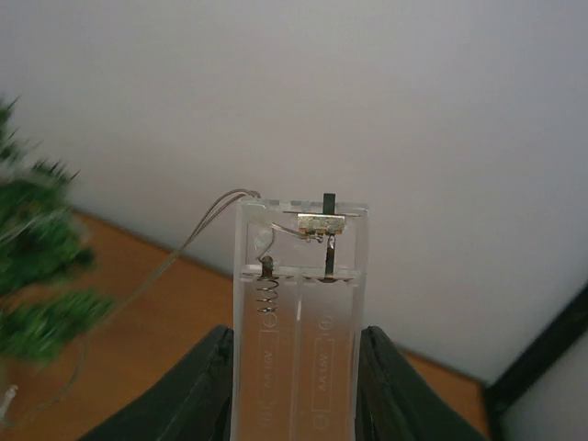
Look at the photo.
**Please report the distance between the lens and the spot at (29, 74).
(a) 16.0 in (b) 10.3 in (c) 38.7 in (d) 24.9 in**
(d)

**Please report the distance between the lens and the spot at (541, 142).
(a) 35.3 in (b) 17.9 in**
(b)

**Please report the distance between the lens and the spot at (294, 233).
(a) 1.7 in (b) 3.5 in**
(b)

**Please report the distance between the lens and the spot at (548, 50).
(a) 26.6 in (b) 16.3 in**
(b)

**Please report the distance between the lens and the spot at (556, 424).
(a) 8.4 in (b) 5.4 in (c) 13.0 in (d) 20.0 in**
(d)

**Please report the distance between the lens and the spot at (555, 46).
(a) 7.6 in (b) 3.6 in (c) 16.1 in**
(c)

